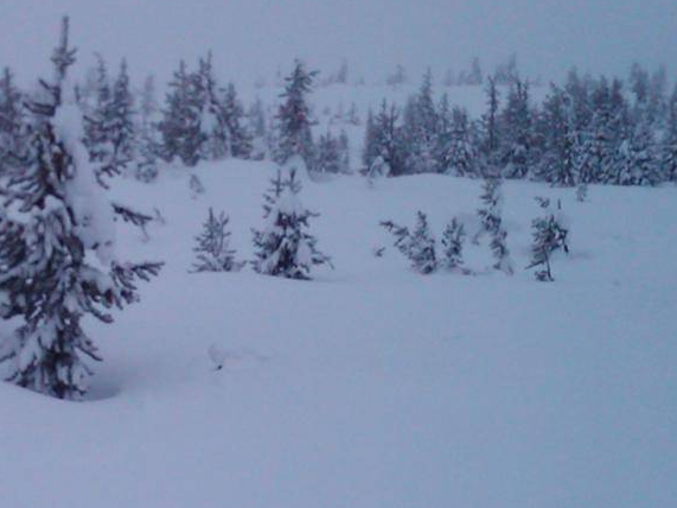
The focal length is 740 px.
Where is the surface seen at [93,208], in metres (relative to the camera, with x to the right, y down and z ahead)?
(-4.30, -0.81, 12.83)

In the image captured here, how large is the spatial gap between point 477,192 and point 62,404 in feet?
151

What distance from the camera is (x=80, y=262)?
12.9 meters

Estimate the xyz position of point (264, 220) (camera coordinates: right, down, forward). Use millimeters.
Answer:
(-2871, -1250, 28858)

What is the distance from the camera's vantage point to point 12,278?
12874mm

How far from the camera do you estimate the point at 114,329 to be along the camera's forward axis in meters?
16.6

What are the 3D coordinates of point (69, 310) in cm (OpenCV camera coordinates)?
(-475, 97, 1265)

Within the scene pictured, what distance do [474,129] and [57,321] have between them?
70.5 m

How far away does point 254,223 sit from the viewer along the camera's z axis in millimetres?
44234

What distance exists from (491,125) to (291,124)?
2335 centimetres

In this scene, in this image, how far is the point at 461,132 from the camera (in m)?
72.8

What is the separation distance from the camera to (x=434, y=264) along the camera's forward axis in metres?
31.2

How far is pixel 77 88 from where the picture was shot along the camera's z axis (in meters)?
12.9

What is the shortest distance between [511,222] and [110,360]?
31.9 m

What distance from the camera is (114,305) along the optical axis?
539 inches

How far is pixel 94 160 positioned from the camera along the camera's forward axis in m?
13.7
